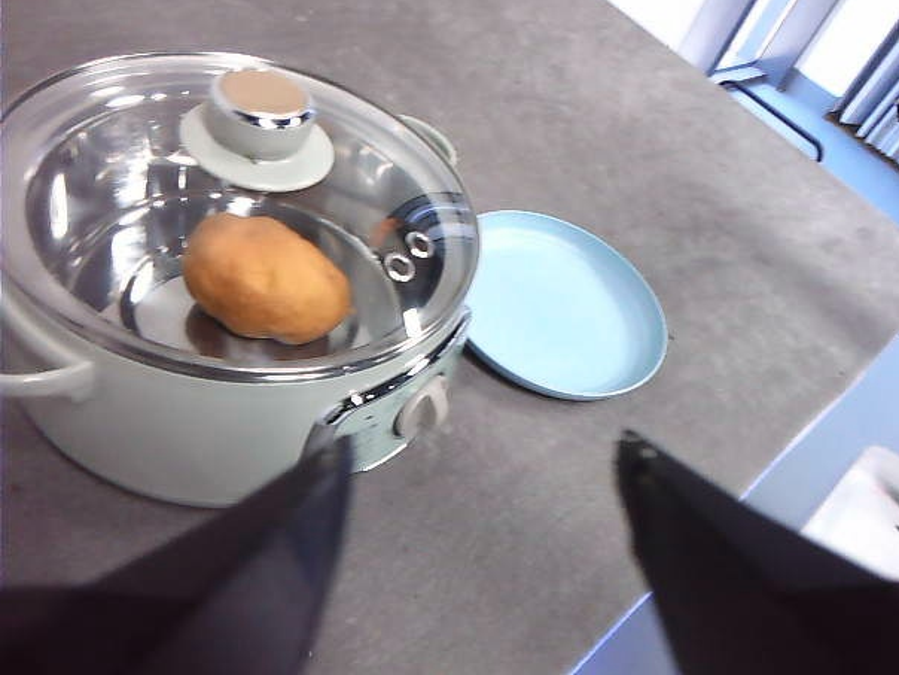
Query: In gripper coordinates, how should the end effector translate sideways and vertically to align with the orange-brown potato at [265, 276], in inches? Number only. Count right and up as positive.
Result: -4.6, -1.3
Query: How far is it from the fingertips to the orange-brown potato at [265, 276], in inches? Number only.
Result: 10.1
